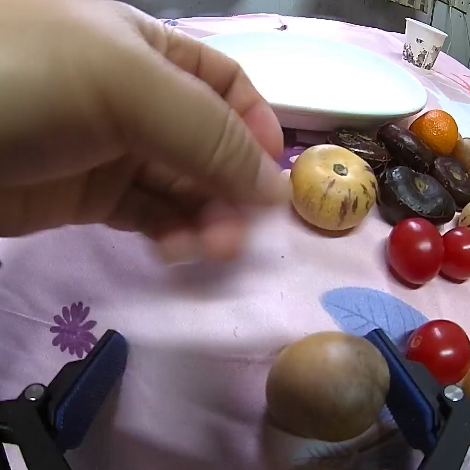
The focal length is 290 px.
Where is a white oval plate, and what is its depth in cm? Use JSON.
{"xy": [317, 84], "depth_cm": 24.7}
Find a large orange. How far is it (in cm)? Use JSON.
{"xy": [436, 128], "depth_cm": 16.2}
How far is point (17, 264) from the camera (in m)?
0.129
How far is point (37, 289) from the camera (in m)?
0.121
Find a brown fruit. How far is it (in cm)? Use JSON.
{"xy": [335, 188], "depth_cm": 12.5}
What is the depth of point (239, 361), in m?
0.107
